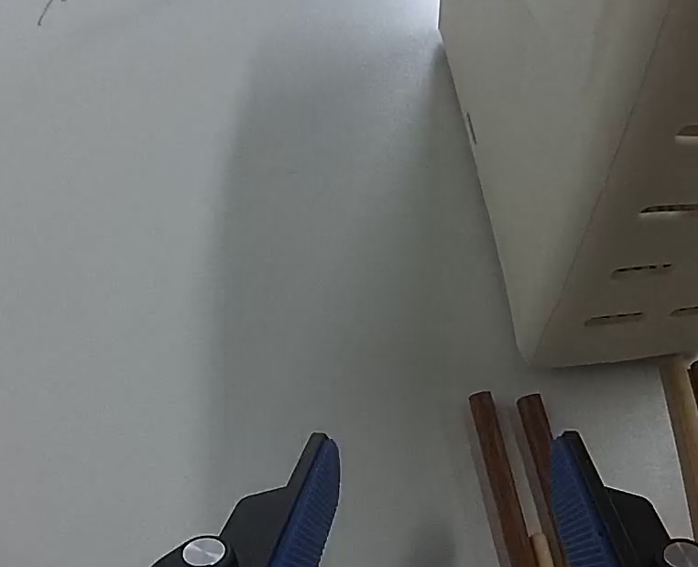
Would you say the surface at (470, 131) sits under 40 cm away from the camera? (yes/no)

Yes

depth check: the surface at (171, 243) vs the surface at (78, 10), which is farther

The surface at (78, 10)

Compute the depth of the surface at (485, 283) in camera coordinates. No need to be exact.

17 cm

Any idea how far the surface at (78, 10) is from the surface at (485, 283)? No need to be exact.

32 cm

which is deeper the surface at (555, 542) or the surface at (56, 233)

The surface at (56, 233)

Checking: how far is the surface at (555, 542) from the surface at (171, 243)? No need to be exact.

15 cm

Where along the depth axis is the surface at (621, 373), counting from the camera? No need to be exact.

15 cm

